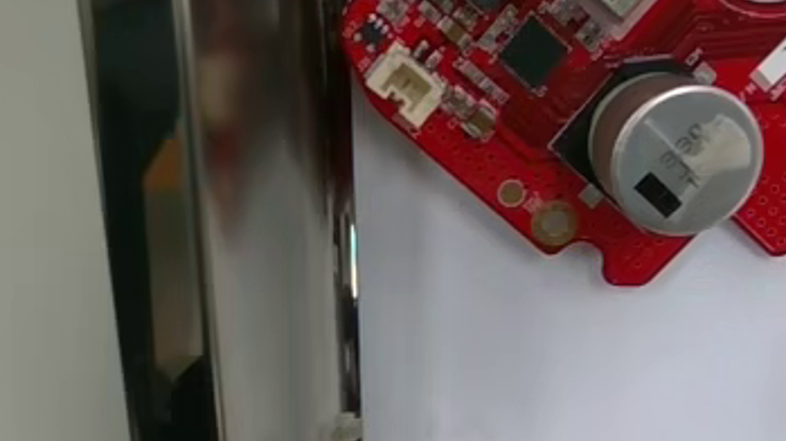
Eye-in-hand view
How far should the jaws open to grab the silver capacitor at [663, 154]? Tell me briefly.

19 mm wide.

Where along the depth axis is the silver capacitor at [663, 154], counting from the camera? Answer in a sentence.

That's 92 mm.

